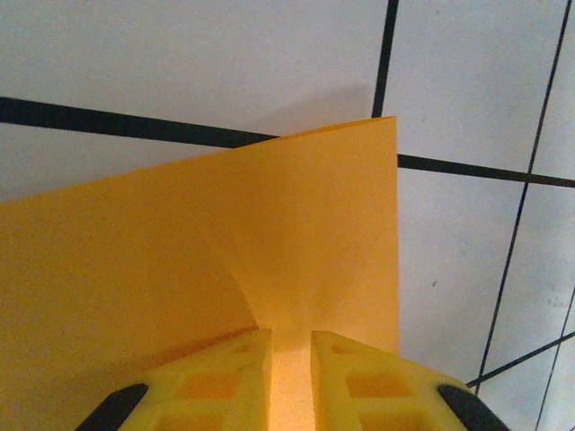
The range offset of the spot at (334, 225) beyond the spot at (51, 184) is 0.04 m.
In the real scene, the spot at (334, 225) and the spot at (305, 37) are separated by 0.05 m, point to point.
The vector from the spot at (500, 336) to the spot at (51, 184) has a length of 0.20 m.
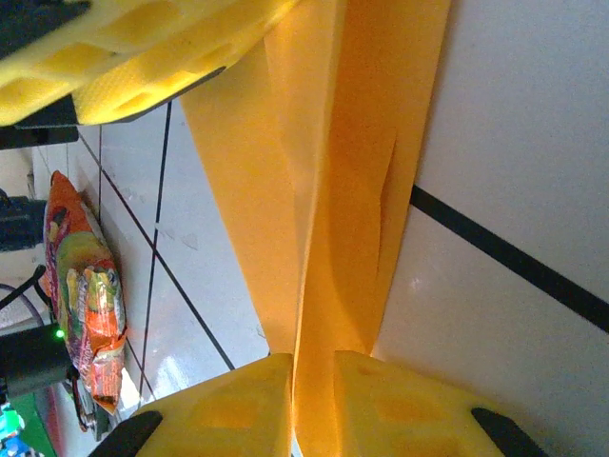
The range offset of the spot at (298, 127) beyond the spot at (458, 325) is 0.02 m.
In the real scene, the spot at (263, 229) and the spot at (520, 395) are separated by 0.08 m, point to point.
The vector from the spot at (509, 291) to the spot at (307, 297) has a length of 0.05 m.
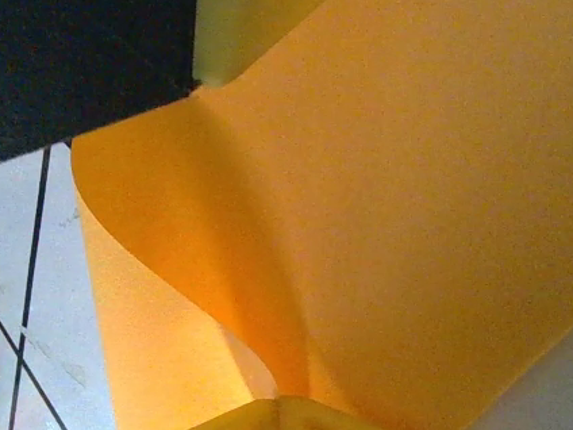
In the real scene, the spot at (129, 396) and the spot at (561, 268) are separated by 0.11 m, point to point.
The vector from the spot at (146, 226) to the spot at (81, 352) has a length of 0.07 m.
